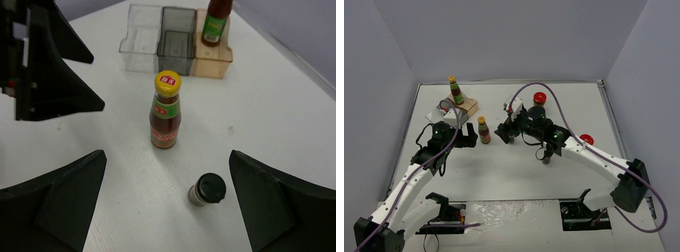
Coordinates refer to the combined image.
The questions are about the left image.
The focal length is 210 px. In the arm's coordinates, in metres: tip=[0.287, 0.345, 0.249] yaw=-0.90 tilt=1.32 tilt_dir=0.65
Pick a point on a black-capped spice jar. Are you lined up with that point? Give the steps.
Black-capped spice jar: pixel (207, 189)
Going straight down, the gripper lands at: (160, 198)
Error right in the image ~ 0.062 m
Error up in the image ~ -0.001 m
Image right, in the arm's axes = (cos(yaw), sin(yaw)) = (cos(-0.90), sin(-0.90)) = (0.622, -0.783)
Image up, in the arm's axes = (-sin(yaw), cos(yaw)) = (0.783, 0.622)
Move = error right * image right + error up * image up = 0.062 * (0.622, -0.783) + (-0.001) * (0.783, 0.622) = (0.038, -0.049) m
Goal = tip + move = (0.287, 0.345) + (0.038, -0.049) = (0.325, 0.296) m
Distance to move = sqrt(0.038**2 + (-0.049)**2) = 0.062 m
Lined up (within 0.02 m)? 0.062 >= 0.02, so no
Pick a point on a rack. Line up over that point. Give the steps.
Rack: pixel (173, 47)
Going straight down, the gripper lands at: (160, 198)
Error right in the image ~ 0.029 m
Error up in the image ~ 0.364 m
Image right, in the arm's axes = (cos(yaw), sin(yaw)) = (cos(-0.90), sin(-0.90)) = (0.622, -0.783)
Image up, in the arm's axes = (-sin(yaw), cos(yaw)) = (0.783, 0.622)
Move = error right * image right + error up * image up = 0.029 * (0.622, -0.783) + 0.364 * (0.783, 0.622) = (0.303, 0.204) m
Goal = tip + move = (0.287, 0.345) + (0.303, 0.204) = (0.590, 0.549) m
Distance to move = sqrt(0.303**2 + 0.204**2) = 0.365 m
Lined up before the move (within 0.02 m)? 0.365 >= 0.02, so no
